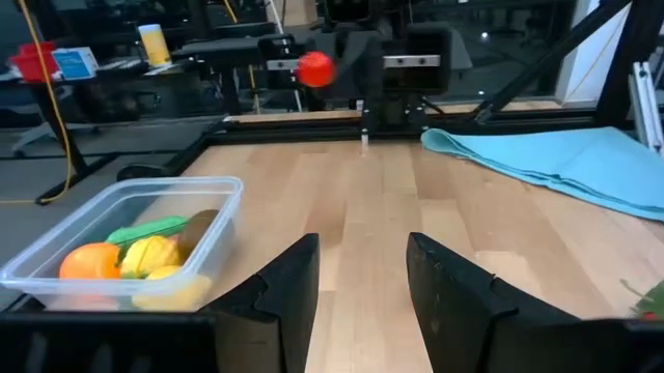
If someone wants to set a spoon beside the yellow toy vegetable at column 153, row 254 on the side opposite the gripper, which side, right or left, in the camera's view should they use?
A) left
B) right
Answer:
A) left
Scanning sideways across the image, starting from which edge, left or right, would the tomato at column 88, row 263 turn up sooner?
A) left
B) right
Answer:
A) left
